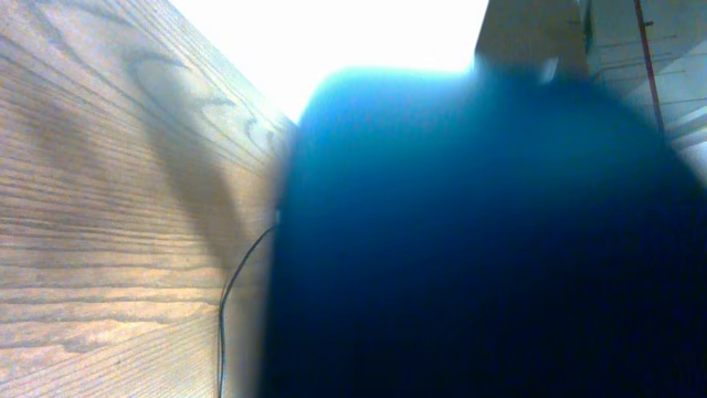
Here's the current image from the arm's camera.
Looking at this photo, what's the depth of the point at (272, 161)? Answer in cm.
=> 67.4
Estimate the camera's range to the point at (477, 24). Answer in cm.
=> 50.0
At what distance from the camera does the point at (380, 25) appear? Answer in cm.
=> 48.5
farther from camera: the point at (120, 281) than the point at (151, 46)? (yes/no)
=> No
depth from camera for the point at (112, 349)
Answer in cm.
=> 28.5
